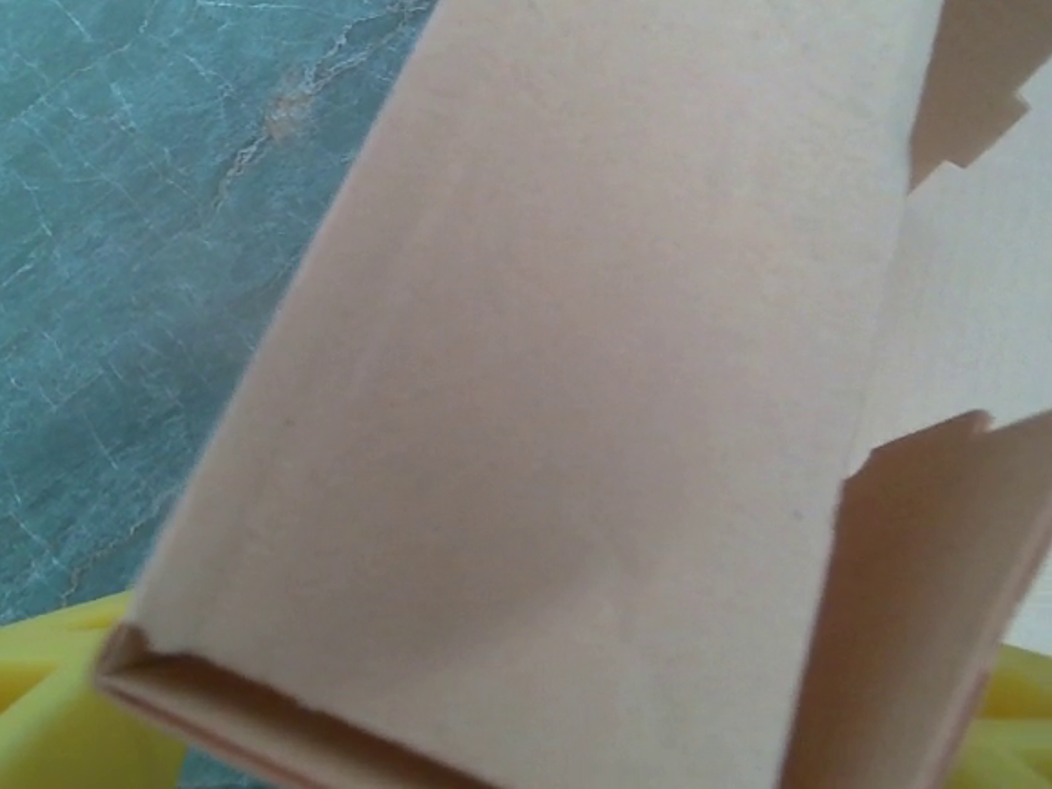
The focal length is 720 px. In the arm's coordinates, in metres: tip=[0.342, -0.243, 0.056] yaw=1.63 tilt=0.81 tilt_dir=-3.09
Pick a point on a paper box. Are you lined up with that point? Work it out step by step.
Paper box: at (601, 372)
Spot straight below the gripper: (473, 619)
Offset right in the picture ≈ 0.010 m
Offset up in the picture ≈ 0.015 m
Picture right, in the arm's axes = (cos(yaw), sin(yaw)) = (cos(1.63), sin(1.63)) = (-0.059, 0.998)
Picture up, in the arm's axes = (-sin(yaw), cos(yaw)) = (-0.998, -0.059)
Move = offset right * picture right + offset up * picture up = 0.010 * (-0.059, 0.998) + 0.015 * (-0.998, -0.059) = (-0.016, 0.009) m
Target = tip + move = (0.342, -0.243) + (-0.016, 0.009) = (0.326, -0.234) m
Distance to move = sqrt((-0.016)^2 + 0.009^2) = 0.018 m
Lined up (within 0.02 m)? 0.018 < 0.02, so yes
